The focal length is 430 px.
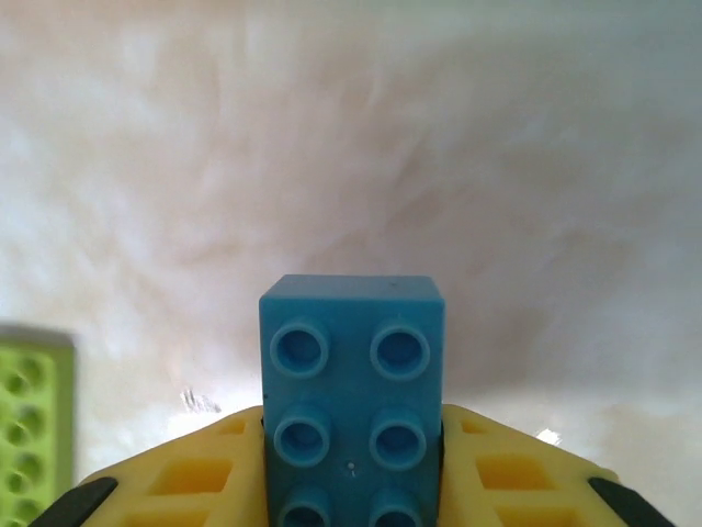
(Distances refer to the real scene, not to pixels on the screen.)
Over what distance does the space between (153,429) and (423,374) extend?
0.343 feet

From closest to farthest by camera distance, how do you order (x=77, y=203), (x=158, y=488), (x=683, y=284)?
1. (x=158, y=488)
2. (x=683, y=284)
3. (x=77, y=203)

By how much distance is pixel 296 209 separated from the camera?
4.80 inches

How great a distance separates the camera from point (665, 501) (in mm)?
118

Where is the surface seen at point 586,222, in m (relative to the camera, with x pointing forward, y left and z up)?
(0.112, -0.062, 0.012)

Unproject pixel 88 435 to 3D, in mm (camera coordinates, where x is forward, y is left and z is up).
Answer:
(140, 87, -55)

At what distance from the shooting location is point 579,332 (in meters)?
0.116

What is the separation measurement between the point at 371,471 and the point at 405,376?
20mm

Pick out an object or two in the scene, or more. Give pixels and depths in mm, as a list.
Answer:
- blue lego [351,362]: 73 mm
- lime brick [33,428]: 132 mm

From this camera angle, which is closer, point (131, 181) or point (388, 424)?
point (388, 424)

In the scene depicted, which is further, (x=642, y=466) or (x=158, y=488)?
(x=642, y=466)

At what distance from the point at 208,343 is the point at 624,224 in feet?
0.396

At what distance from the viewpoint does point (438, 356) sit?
0.073 m

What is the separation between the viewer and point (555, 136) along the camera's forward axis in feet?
0.363

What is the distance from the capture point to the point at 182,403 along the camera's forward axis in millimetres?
134

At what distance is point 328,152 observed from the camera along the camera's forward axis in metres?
0.119

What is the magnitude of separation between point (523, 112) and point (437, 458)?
88 millimetres

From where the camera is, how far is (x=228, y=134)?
0.122 meters
